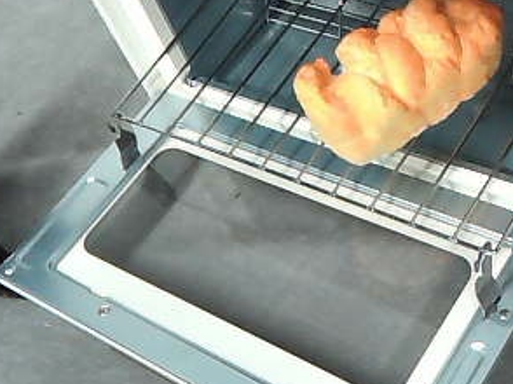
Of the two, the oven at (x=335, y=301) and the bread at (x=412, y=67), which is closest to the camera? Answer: the bread
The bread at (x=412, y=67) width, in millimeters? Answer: approximately 57 mm
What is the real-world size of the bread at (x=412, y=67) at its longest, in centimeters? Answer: approximately 11.0 cm
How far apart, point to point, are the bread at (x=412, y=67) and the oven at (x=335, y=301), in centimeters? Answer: approximately 14.3 cm
